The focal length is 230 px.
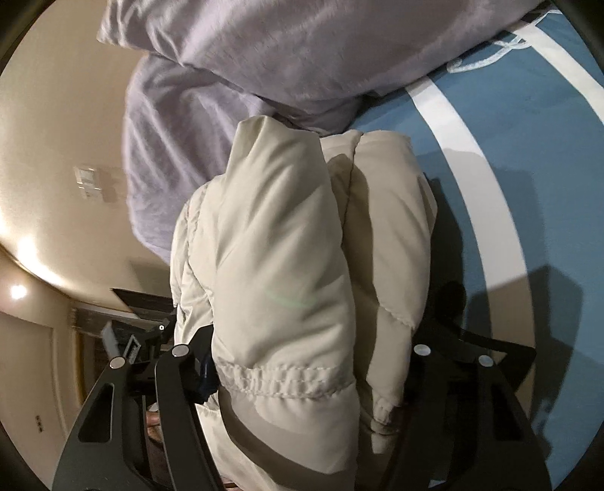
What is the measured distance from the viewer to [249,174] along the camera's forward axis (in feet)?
0.24

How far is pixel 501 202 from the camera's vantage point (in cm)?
9.2

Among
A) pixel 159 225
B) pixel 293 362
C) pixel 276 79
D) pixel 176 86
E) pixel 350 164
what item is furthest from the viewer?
pixel 159 225

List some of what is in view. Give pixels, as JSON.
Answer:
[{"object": "bedspread", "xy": [529, 170]}]

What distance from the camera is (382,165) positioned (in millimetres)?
92

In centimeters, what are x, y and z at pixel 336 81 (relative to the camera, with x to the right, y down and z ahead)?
(2.9, -14.7, 16.9)

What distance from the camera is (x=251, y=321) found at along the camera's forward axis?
0.07m

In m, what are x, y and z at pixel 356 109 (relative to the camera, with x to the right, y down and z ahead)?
(0.059, -0.152, 0.226)

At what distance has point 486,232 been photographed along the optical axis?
99 millimetres

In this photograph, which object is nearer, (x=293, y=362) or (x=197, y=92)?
(x=293, y=362)

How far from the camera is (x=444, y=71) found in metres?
0.13

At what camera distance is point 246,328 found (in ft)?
0.22

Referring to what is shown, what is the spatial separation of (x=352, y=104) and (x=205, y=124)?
0.610 feet

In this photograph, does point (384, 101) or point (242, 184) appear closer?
point (242, 184)

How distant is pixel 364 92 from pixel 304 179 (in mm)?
179

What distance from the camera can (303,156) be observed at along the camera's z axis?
76mm

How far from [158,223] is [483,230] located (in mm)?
501

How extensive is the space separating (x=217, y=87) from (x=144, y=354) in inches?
12.56
